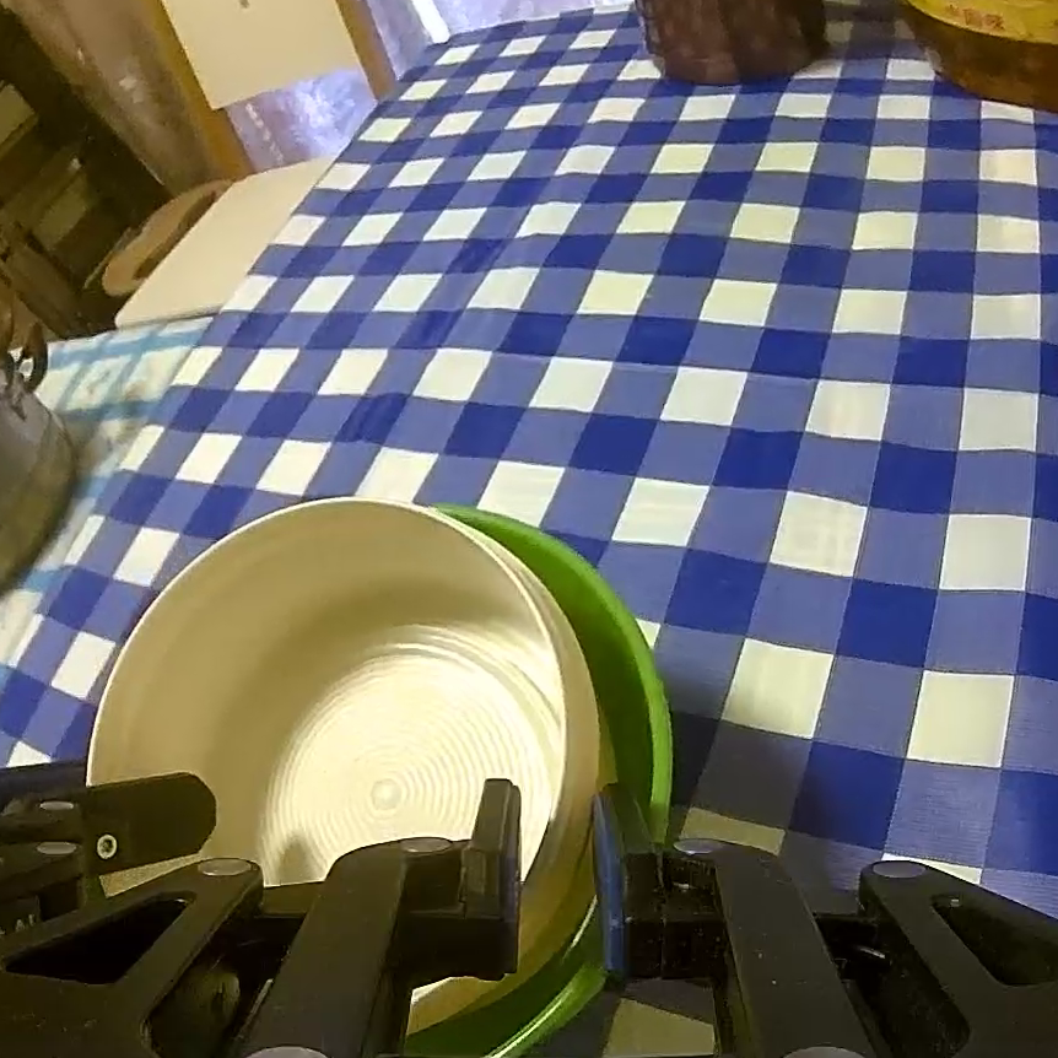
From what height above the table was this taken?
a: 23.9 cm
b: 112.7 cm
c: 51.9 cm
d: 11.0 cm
a
